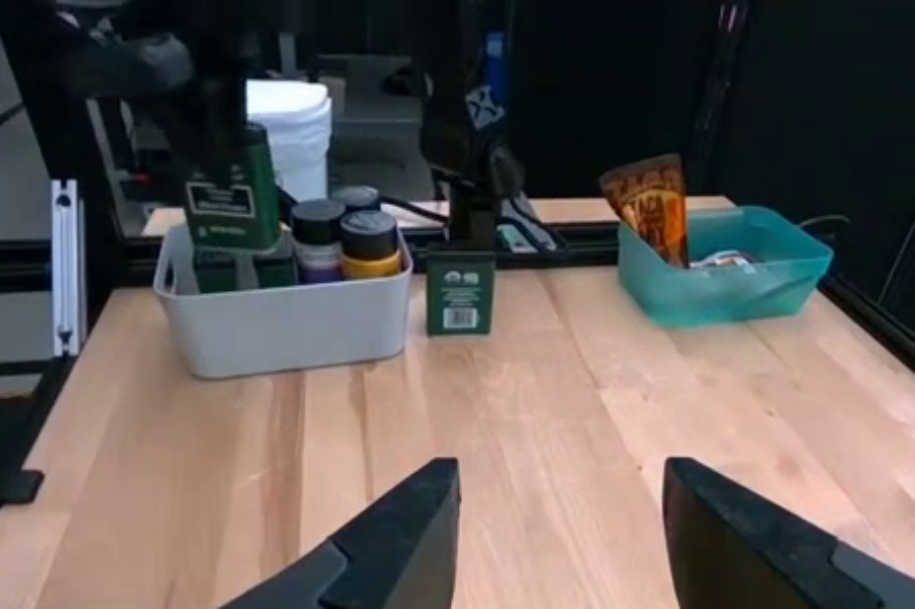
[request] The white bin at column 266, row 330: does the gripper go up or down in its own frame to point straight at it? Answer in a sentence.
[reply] To aim directly at the white bin at column 266, row 330, the end effector must shift, in its own frame, down.
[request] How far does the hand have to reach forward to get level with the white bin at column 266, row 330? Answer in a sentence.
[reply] Depth-wise, along the approach, the white bin at column 266, row 330 lies in front of the fingers by 38.4 centimeters.
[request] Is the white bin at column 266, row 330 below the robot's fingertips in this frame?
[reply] No.
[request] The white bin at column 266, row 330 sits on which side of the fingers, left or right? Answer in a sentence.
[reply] The side of the gripper that the white bin at column 266, row 330 is on is the left.
